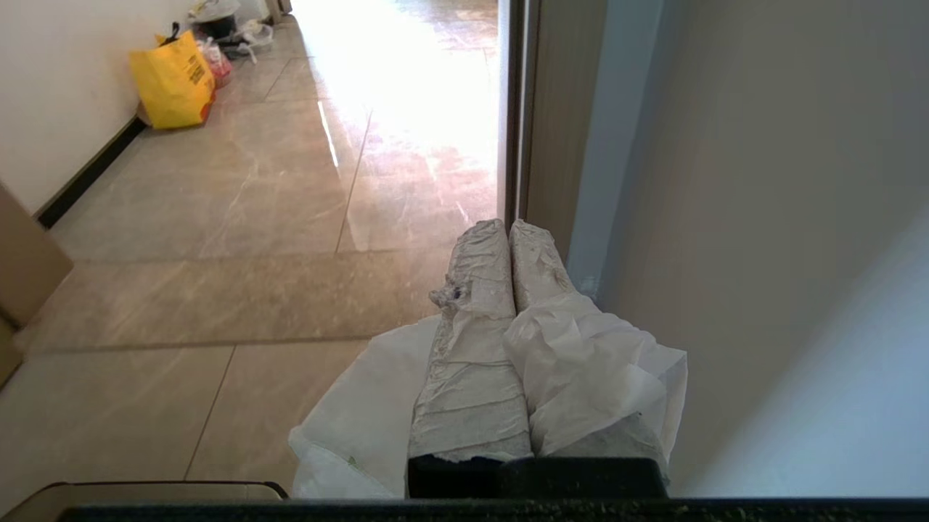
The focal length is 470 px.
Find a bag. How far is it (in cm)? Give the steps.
Position in the image: (176, 84)
Endpoints: (138, 92), (209, 70)
Size in the image = √((209 - 138)² + (92 - 70)²) = 74 px
Real size ≈ 23.5 cm
Depth = focal length × real size / size in the image = 470 × 23.5 / 74 = 149.3 cm
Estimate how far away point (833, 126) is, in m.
0.299
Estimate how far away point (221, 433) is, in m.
0.792
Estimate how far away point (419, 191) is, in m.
1.266
